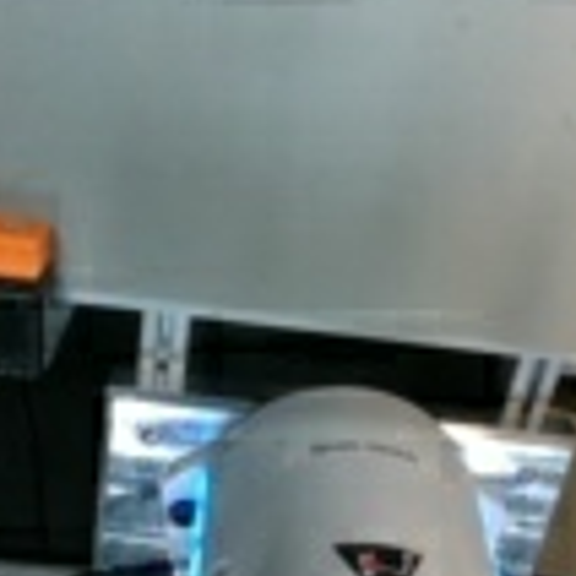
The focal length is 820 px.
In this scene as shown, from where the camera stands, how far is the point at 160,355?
432 millimetres

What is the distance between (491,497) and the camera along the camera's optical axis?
44.7 centimetres

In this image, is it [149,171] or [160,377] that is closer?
[149,171]

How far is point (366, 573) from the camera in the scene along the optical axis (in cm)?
31.8

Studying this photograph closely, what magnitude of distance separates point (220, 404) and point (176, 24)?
22.3cm

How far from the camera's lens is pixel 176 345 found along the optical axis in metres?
0.431

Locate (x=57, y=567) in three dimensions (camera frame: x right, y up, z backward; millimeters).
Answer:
(-153, -186, -552)

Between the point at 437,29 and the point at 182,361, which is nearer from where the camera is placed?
the point at 437,29

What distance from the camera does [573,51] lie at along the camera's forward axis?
0.830 feet

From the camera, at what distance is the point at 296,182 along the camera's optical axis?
10.53 inches

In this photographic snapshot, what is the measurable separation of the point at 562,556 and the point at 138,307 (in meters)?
0.364

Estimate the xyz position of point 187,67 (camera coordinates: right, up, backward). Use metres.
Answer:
(-0.030, 0.067, -0.254)

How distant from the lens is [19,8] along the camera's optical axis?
24.8cm

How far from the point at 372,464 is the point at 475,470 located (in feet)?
0.318

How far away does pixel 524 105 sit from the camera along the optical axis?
0.258m

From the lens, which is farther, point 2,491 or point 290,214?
point 2,491

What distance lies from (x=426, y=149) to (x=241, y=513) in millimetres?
193

